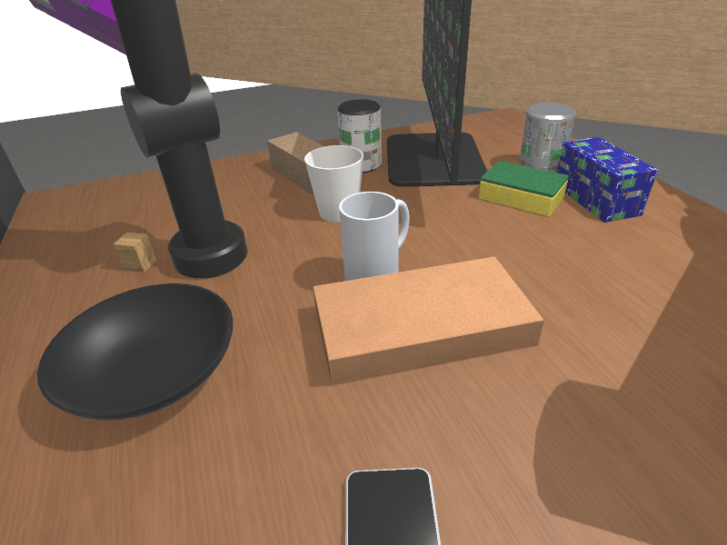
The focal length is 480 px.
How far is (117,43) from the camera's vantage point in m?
0.743

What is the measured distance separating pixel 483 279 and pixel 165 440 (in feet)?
1.182

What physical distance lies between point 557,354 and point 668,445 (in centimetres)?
12.2

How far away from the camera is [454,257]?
2.106ft

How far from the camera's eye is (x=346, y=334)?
0.480 m

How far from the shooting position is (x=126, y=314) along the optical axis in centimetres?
53.9

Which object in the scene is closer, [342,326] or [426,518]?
[426,518]

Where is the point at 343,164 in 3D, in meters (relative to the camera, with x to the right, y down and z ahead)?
(-0.030, -0.165, 0.742)

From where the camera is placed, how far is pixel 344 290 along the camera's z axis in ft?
1.762

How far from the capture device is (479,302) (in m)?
0.510

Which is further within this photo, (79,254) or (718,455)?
(79,254)

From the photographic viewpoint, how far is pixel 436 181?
0.805 meters

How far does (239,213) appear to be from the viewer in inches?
30.12

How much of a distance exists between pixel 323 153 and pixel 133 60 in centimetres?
30.2

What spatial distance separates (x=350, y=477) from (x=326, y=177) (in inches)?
16.32

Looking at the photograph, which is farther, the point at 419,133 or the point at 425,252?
the point at 419,133

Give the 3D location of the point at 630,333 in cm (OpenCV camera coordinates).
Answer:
(28.4, 6.5, 51.5)
